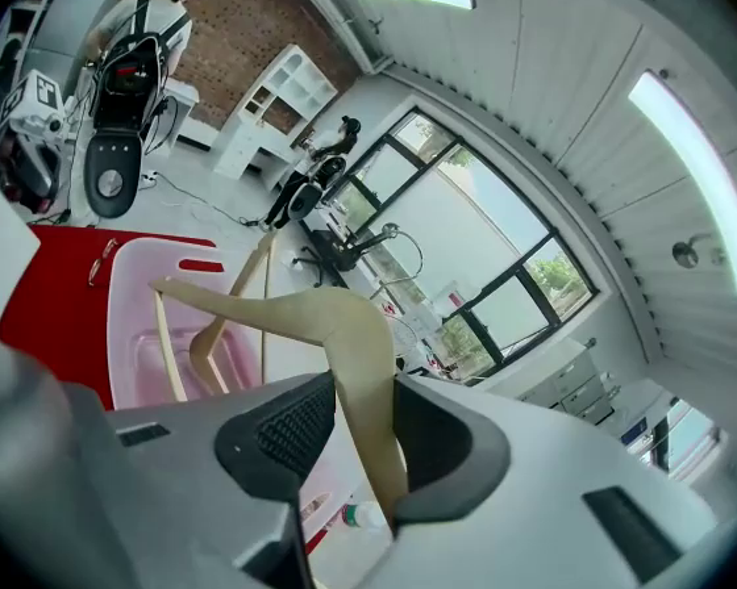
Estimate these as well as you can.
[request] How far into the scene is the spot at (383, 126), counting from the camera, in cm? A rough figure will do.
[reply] It's roughly 248cm from the lens.
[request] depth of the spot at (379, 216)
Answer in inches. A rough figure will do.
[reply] Approximately 113in.
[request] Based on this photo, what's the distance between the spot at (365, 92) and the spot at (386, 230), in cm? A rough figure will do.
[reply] Around 267cm.
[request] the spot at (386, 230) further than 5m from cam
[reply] no
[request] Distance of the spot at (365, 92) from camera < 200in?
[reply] yes
